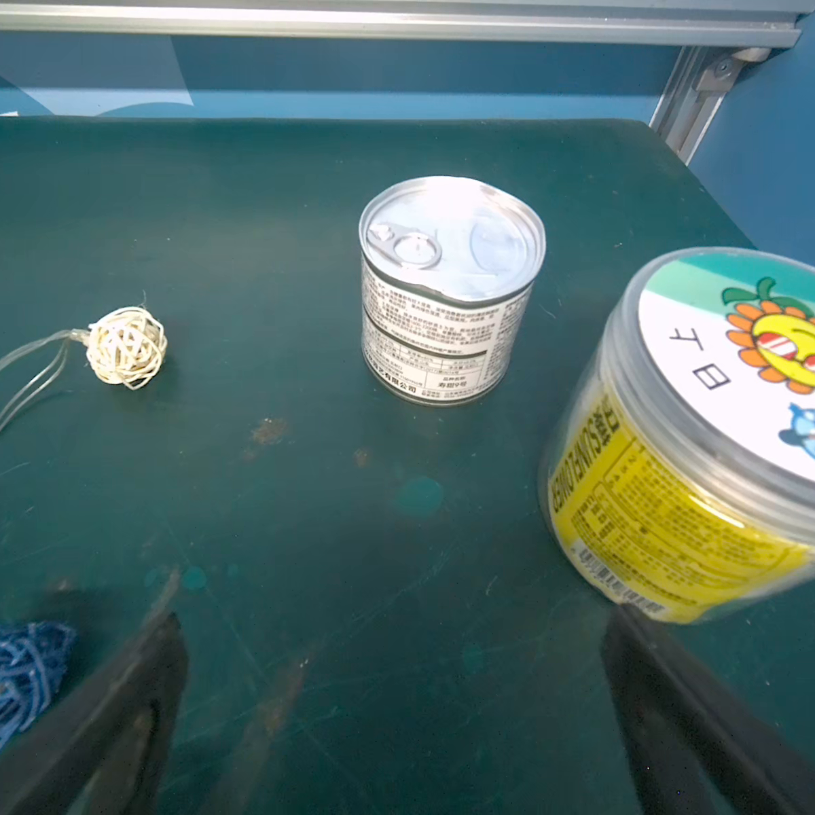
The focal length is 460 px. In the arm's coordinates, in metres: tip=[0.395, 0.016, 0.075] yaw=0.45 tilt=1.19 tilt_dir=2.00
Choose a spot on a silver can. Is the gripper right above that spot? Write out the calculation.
Silver can: pixel (454, 239)
Where the gripper would land: (376, 702)
Offset right in the image: about 0.028 m
Offset up in the image: about 0.145 m
Image right, in the arm's axes = (cos(yaw), sin(yaw)) = (cos(0.45), sin(0.45)) = (0.900, 0.435)
Image up, in the arm's axes = (-sin(yaw), cos(yaw)) = (-0.435, 0.900)
Move = offset right * image right + offset up * image up = 0.028 * (0.900, 0.435) + 0.145 * (-0.435, 0.900) = (-0.038, 0.143) m
Goal = tip + move = (0.395, 0.016) + (-0.038, 0.143) = (0.357, 0.159) m
Distance to move = sqrt((-0.038)^2 + 0.143^2) = 0.148 m
Lined up (within 0.02 m)? 0.148 >= 0.02, so no
